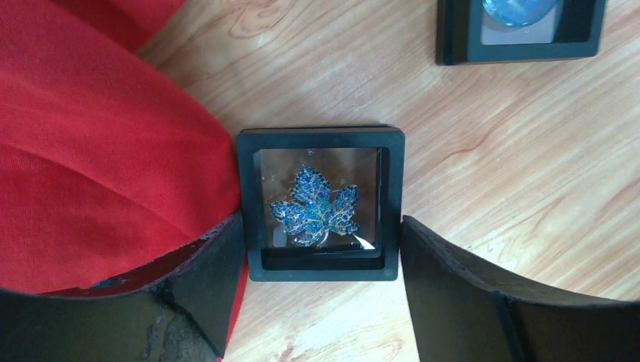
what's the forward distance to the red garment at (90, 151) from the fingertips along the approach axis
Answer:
About 0.7 cm.
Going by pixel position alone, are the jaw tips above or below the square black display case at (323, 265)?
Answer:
Above.
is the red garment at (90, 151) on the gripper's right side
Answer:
No.
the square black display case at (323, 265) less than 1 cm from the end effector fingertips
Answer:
No.
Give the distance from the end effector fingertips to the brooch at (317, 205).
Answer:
About 0.8 cm.
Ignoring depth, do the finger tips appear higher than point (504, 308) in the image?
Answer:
Yes.
